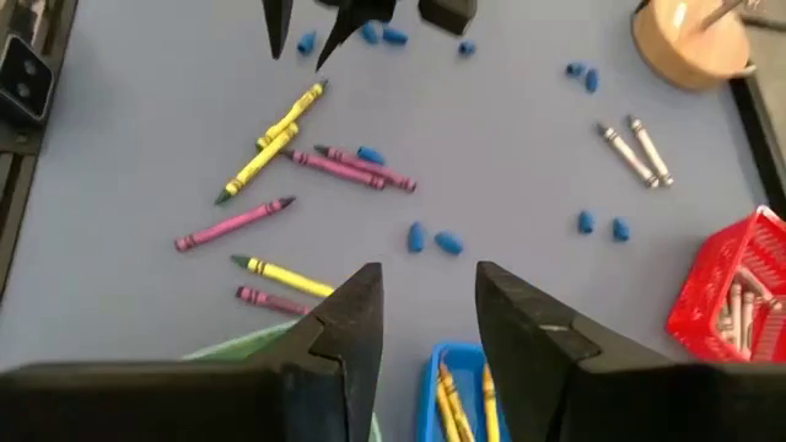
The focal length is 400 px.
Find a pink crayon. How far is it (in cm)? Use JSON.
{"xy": [230, 225], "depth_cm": 29.8}
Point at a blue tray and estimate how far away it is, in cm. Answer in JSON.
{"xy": [464, 357], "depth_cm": 28.4}
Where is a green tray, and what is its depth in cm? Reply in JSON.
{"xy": [236, 349], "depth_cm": 23.8}
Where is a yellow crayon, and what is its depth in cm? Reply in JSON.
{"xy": [312, 93], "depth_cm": 34.7}
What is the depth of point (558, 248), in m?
0.372
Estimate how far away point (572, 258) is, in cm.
37.3
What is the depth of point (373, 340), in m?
0.085
